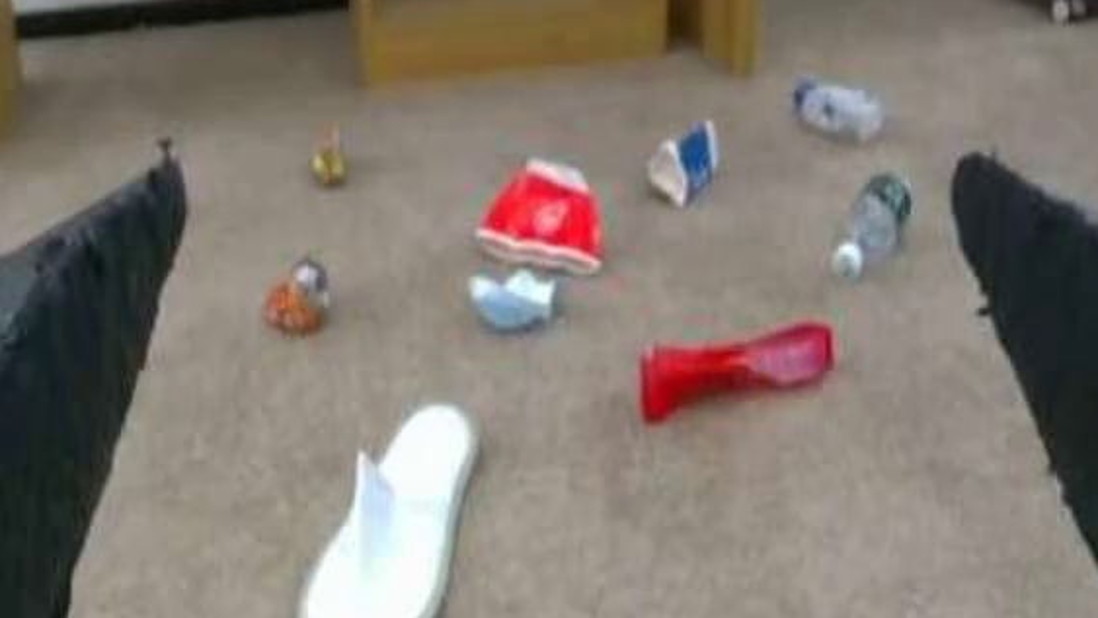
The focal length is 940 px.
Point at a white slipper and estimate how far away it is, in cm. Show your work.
Position in the image: (381, 576)
Edges: (349, 515), (452, 558)
Apparent span = sqrt((452 - 349)^2 + (558 - 515)^2) = 112 px
Real span ≈ 8.9 cm
Depth = focal length * real span / apparent span = 940 * 8.9 / 112 = 74.7 cm
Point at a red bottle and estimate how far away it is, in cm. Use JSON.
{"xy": [790, 357], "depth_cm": 94.5}
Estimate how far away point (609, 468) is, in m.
0.862
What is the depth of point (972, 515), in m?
0.802
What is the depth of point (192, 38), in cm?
196.8
